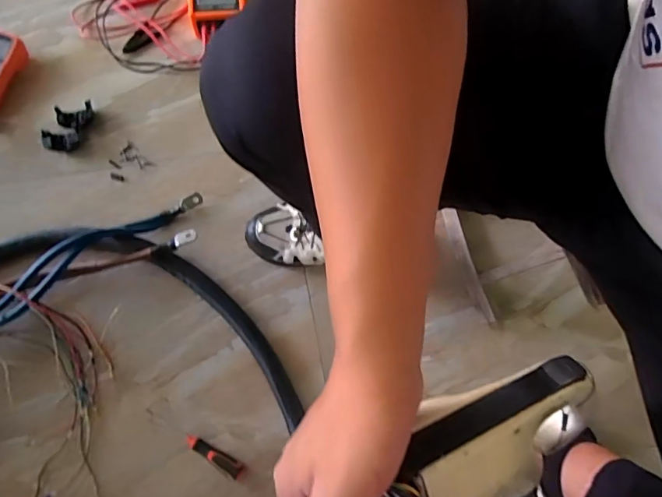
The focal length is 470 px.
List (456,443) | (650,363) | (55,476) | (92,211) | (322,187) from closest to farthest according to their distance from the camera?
(322,187) → (456,443) → (650,363) → (55,476) → (92,211)

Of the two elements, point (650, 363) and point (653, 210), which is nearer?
point (653, 210)

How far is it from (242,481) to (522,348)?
0.470m

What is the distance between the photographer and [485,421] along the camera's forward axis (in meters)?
0.291

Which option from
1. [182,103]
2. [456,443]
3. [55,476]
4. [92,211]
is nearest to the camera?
[456,443]

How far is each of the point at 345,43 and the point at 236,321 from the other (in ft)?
1.872

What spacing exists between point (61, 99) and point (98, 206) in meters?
0.236

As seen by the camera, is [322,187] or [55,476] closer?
[322,187]

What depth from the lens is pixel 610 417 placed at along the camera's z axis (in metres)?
0.746

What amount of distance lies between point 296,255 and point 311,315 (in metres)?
0.102

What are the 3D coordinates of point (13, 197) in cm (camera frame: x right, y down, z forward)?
(-52.5, -8.4, 77.5)

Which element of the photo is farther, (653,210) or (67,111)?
(67,111)

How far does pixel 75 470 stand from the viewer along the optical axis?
667mm

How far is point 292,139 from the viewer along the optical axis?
323mm

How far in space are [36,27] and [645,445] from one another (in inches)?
50.28

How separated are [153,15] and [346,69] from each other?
84.4 centimetres

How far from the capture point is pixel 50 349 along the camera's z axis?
2.320ft

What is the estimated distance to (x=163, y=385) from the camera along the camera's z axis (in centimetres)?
70.9

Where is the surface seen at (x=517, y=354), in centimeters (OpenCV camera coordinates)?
(29.3, 16.6, 73.7)

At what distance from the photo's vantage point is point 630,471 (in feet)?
1.653

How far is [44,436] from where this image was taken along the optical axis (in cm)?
67.8

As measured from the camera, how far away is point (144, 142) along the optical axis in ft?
2.724

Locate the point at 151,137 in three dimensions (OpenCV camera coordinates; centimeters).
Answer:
(-31.9, -19.7, 83.3)
